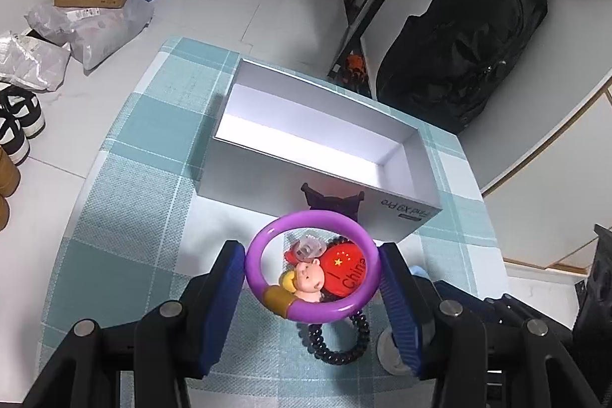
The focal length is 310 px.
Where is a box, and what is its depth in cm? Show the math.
Position in the image: (285, 133)
Edge pixels: (215, 125), (437, 188)
Span in pixels = √((437 − 215)² + (188 − 125)²) = 231 px
Actual span ≈ 20.1 cm
Distance from the camera = focal length × actual span ÷ span in pixels = 310 × 20.1 ÷ 231 = 27.0 cm
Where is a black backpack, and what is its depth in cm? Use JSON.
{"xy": [449, 56], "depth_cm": 50.1}
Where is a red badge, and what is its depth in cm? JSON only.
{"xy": [341, 261], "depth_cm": 21.3}
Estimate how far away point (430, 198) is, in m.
0.244
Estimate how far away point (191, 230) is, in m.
0.198
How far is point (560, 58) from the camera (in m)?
0.388
